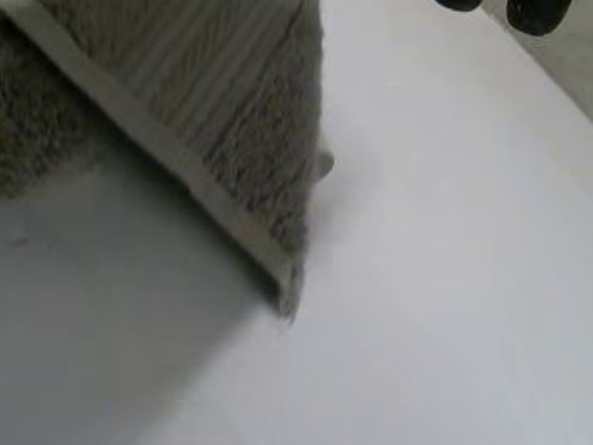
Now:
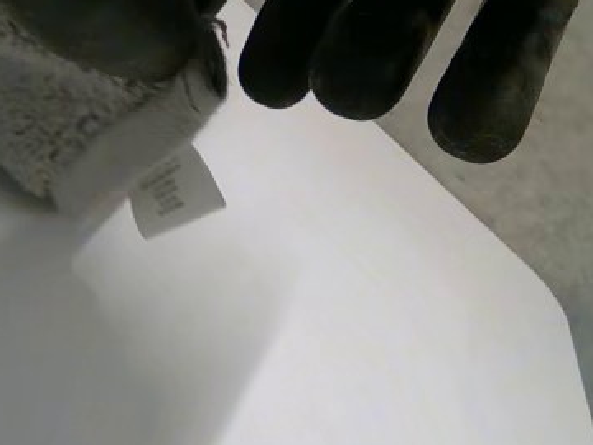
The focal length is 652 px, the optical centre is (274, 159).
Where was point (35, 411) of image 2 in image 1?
[238, 307]
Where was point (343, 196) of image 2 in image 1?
[491, 120]
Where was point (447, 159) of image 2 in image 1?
[592, 86]
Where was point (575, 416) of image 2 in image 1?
out of view
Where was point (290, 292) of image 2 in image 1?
[448, 213]
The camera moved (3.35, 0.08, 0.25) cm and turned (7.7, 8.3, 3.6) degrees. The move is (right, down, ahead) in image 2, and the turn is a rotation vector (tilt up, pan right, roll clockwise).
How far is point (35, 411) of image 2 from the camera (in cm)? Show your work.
In image 1: (238, 307)
Lens distortion: small
Without the rotation = (238, 307) rotated by (-7.7, -8.3, -3.6) degrees = (151, 412)
Shift in x = 151 - 35 = 116 px
Pixels from centre = 151 - 274 = -123 px
Depth = (focal length · move right - pixels from centre · move ahead) / shift = (652 · 3.35 - (-123) · 0.25) / 116 = (2184.2 - (-30.75)) / 116 = 2214.95 / 116 = 19.1 cm
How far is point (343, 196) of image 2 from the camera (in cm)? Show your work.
In image 1: (491, 120)
Lens distortion: small
Without the rotation = (491, 120) rotated by (-7.7, -8.3, -3.6) degrees = (390, 198)
Shift in x = 390 - 343 = 47 px
Pixels from centre = 390 - 274 = 116 px
Depth = (focal length · move right - pixels from centre · move ahead) / shift = (652 · 3.35 - 116 · 0.25) / 47 = (2184.2 - 29) / 47 = 2155.2 / 47 = 45.9 cm
